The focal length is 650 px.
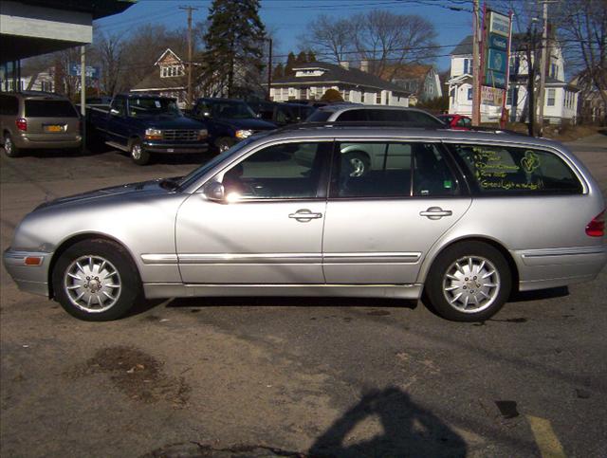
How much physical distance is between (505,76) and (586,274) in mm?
28225

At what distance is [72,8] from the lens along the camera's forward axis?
18.2 m

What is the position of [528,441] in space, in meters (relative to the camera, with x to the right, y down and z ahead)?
(1.23, 1.16, 3.56)

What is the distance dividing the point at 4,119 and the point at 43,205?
15.0m

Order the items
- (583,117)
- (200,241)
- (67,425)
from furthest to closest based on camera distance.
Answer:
(583,117) > (200,241) > (67,425)

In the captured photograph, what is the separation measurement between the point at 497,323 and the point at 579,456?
6.97 feet

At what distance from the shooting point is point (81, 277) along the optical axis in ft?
17.8

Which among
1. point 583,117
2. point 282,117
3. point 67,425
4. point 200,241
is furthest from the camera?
point 583,117

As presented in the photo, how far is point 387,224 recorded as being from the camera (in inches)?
207

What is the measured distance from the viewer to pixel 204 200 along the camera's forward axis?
5293 mm

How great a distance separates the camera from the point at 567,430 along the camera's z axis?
12.1ft

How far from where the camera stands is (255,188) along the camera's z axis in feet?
17.7

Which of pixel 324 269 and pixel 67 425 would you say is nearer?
pixel 67 425

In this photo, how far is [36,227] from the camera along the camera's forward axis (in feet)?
17.9

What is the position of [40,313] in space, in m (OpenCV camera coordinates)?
(-2.38, 0.76, 5.91)

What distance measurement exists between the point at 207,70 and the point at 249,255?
48324 millimetres

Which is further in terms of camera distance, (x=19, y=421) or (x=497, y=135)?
(x=497, y=135)

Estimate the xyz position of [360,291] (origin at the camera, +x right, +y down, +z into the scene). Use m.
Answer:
(0.48, 0.52, 5.43)

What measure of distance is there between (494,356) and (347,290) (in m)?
1.29

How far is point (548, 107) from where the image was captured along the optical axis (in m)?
58.7

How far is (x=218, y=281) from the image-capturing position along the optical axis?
5.37 metres

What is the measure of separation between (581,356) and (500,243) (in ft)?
3.58

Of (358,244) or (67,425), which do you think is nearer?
(67,425)
